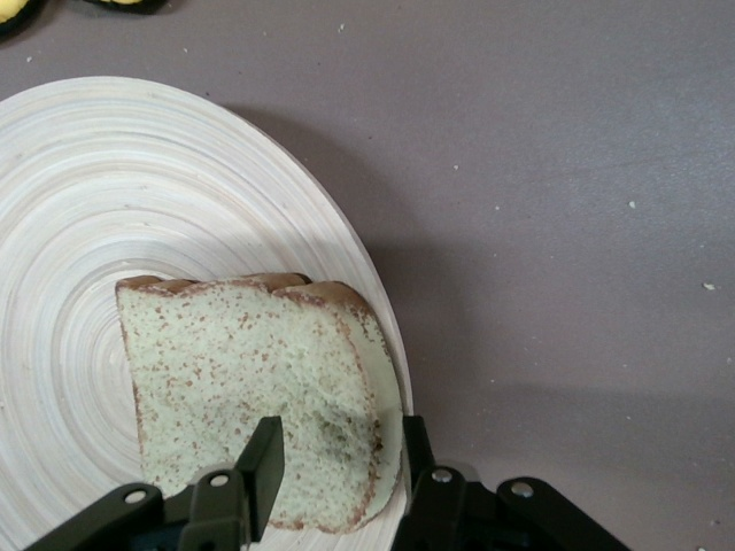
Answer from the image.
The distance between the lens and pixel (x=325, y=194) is 168 millimeters.
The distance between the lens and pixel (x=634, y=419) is 190 millimeters.
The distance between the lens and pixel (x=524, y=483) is 107 millimeters.
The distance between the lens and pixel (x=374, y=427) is 164 millimeters.
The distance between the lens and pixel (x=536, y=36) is 183 millimeters.
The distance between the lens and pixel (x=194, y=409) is 193 millimeters.
